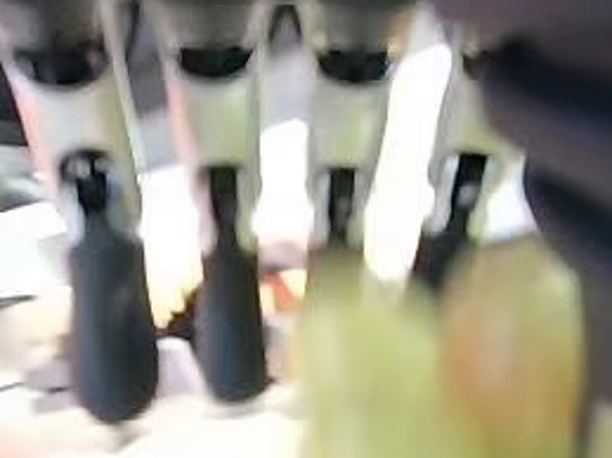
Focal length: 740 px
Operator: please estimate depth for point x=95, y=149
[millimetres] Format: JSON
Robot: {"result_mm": 104}
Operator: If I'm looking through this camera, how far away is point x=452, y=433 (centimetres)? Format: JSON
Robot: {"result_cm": 8.2}
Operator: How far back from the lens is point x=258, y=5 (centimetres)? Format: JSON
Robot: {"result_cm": 8.0}
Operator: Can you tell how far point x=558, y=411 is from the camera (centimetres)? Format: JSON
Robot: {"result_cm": 7.9}
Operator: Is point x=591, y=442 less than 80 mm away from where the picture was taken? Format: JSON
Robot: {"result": true}
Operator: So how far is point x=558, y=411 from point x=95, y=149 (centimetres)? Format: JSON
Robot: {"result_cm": 6.9}
